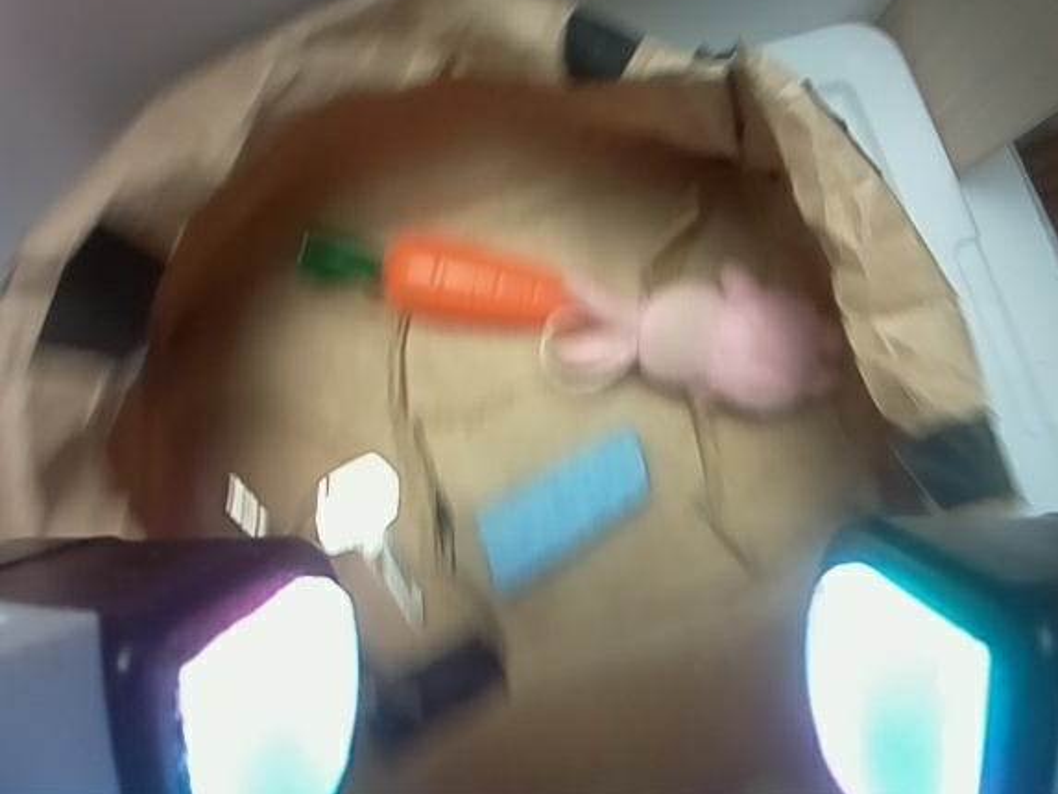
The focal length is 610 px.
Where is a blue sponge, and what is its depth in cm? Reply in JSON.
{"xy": [564, 506], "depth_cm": 22.2}
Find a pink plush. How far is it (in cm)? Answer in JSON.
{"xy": [730, 336], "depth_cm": 20.6}
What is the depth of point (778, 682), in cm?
22.0
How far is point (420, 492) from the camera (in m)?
0.231
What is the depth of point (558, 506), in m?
0.222
